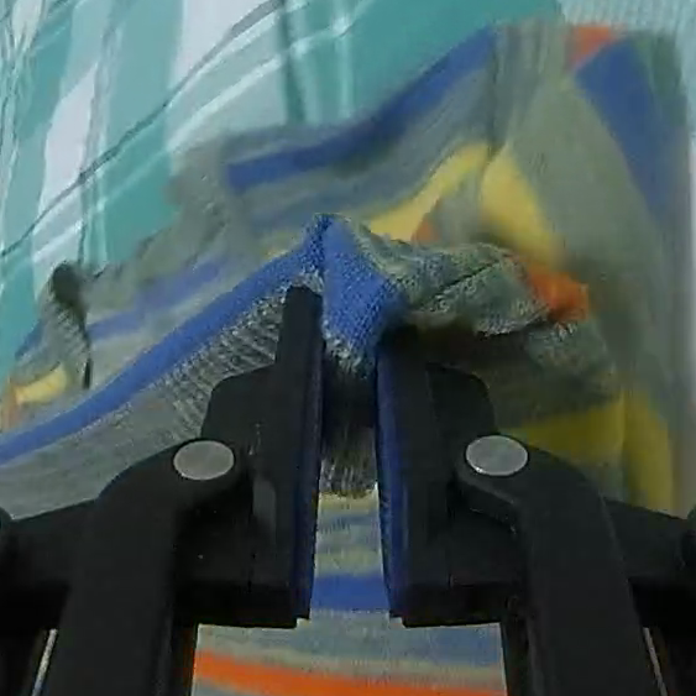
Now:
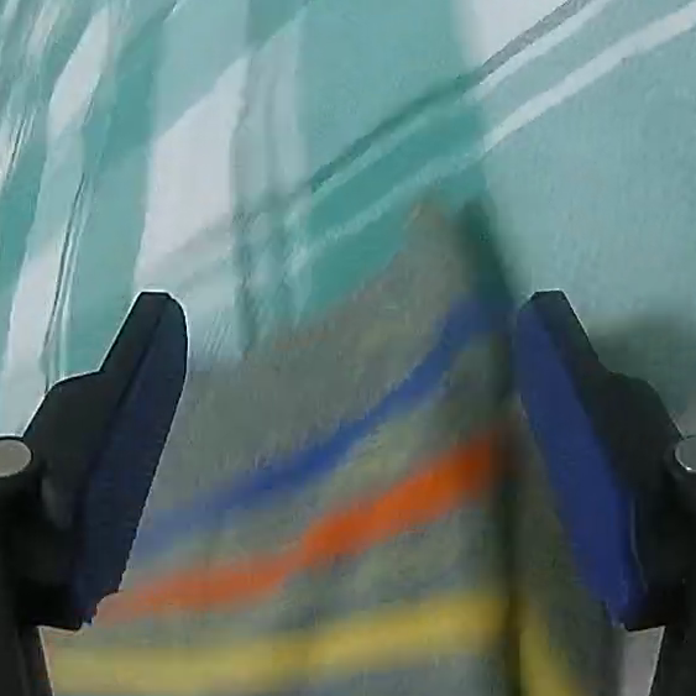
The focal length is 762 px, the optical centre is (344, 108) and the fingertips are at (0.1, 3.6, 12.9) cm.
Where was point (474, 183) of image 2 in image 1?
out of view
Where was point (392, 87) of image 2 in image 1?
out of view
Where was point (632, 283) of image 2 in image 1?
out of view
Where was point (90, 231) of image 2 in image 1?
[125, 53]
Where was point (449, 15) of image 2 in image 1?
out of view
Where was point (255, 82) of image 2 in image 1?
out of view
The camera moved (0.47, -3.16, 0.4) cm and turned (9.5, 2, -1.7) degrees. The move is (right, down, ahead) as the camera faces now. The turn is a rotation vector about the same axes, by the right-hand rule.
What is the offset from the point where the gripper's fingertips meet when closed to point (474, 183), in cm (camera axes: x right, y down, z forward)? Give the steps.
Same point in image 1: out of view, so can't triangulate
Depth ≈ 17.4 cm
Right of the camera = (x − centre x) × depth / focal length = (474 − 344) × 17.4 / 762 = 3.0 cm
Down from the camera = (y − centre y) × depth / focal length = (183 − 108) × 17.4 / 762 = 1.7 cm
Offset = (right, down, depth) − fingertips = (3.0, 1.7, 17.4) − (0.1, 3.6, 12.9) = (2.9, -1.9, 4.5) cm
Between the fingers? no
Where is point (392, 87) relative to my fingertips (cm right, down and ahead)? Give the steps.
Same point in image 1: out of view, so can't triangulate
Depth ≈ 21.5 cm
Right of the camera = (x − centre x) × depth / focal length = (392 − 344) × 21.5 / 762 = 1.4 cm
Down from the camera = (y − centre y) × depth / focal length = (87 − 108) × 21.5 / 762 = -0.6 cm
Offset = (right, down, depth) − fingertips = (1.4, -0.6, 21.5) − (0.1, 3.6, 12.9) = (1.3, -4.2, 8.6) cm
Between the fingers? no
